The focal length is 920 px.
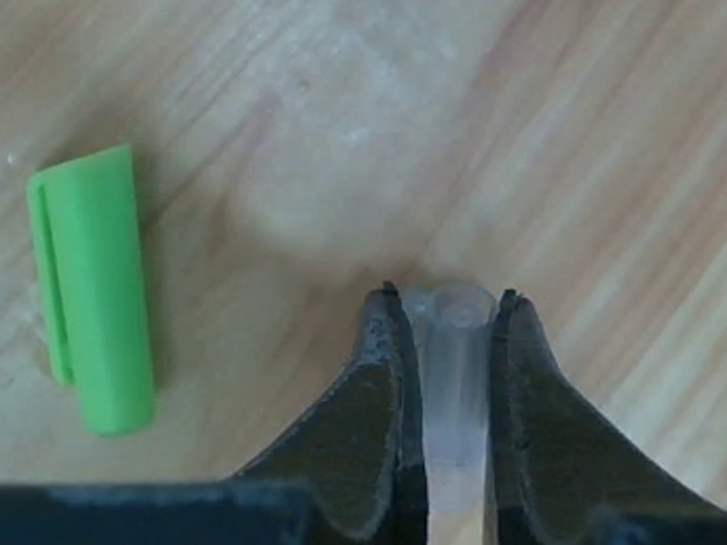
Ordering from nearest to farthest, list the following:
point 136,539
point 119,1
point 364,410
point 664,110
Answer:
point 136,539 < point 364,410 < point 119,1 < point 664,110

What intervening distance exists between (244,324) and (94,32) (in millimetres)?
50

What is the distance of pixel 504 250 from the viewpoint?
0.518 ft

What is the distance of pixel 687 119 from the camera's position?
6.30 inches

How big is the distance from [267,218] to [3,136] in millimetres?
40

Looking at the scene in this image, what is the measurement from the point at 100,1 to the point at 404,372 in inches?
2.82

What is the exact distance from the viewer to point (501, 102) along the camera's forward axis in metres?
0.152

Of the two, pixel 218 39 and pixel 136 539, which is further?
pixel 218 39

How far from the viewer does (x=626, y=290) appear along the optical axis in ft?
0.542

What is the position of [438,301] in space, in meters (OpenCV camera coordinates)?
(0.013, 0.005, 0.153)

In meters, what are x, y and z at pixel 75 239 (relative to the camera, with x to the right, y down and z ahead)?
(-0.039, -0.005, 0.131)

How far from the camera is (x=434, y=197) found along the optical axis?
153 mm

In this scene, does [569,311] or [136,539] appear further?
[569,311]

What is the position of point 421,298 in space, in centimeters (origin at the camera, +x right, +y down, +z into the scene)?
(1.0, 0.4, 15.2)

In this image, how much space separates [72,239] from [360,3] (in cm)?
5.6

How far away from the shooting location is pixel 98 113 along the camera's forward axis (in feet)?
0.453

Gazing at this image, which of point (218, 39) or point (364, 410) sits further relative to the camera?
point (218, 39)

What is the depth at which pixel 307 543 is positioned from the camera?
0.039m

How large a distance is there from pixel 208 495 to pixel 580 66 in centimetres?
13.2

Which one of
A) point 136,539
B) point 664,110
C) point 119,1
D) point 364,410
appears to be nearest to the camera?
point 136,539

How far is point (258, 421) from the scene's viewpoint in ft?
0.508

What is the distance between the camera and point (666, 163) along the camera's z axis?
16.1cm
